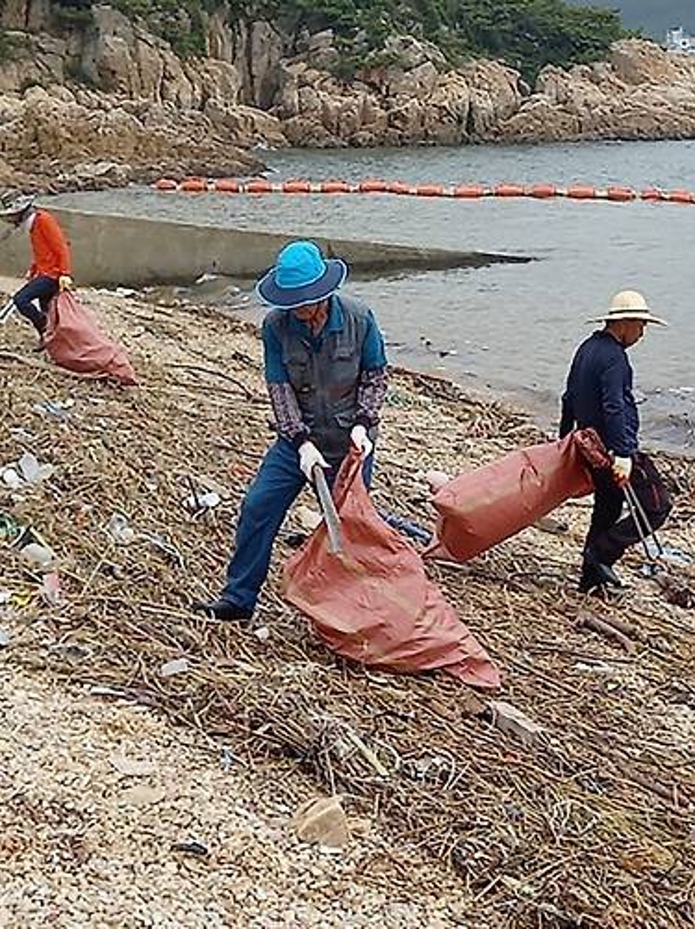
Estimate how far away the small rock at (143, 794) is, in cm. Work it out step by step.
Edges: (121, 794), (164, 799)
Physical size ≈ 13.3 cm
Size in pixels = √((164 − 121)² + (799 − 794)²) = 43 px
Focal length ≈ 1390 px
Depth = focal length × physical size ÷ size in pixels = 1390 × 13.3 ÷ 43 = 429.9 cm
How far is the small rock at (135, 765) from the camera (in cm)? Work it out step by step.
Edges: (110, 764), (155, 769)
Physical size ≈ 14.3 cm
Size in pixels = √((155 − 110)² + (769 − 764)²) = 45 px
Depth = focal length × physical size ÷ size in pixels = 1390 × 14.3 ÷ 45 = 441.7 cm
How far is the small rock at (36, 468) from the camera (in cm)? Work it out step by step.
Edges: (19, 459), (50, 477)
Physical size ≈ 18.6 cm
Size in pixels = √((50 − 19)² + (477 − 459)²) = 36 px
Depth = focal length × physical size ÷ size in pixels = 1390 × 18.6 ÷ 36 = 718.2 cm
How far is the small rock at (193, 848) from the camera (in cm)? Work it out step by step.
Edges: (171, 843), (210, 855)
Physical size ≈ 11.8 cm
Size in pixels = √((210 − 171)² + (855 − 843)²) = 41 px
Depth = focal length × physical size ÷ size in pixels = 1390 × 11.8 ÷ 41 = 400.0 cm
